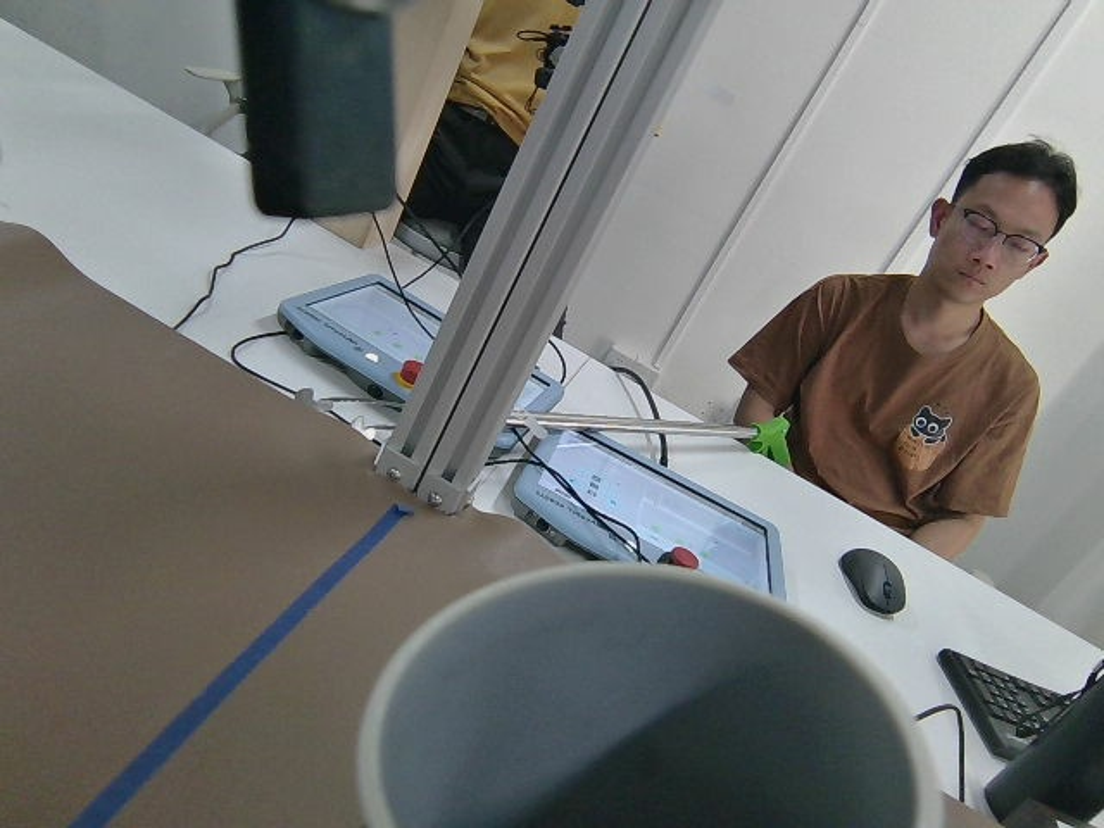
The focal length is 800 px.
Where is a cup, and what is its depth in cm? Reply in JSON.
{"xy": [580, 694], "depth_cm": 16.2}
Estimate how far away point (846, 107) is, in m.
2.13
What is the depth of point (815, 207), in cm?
223.5
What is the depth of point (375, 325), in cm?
92.3
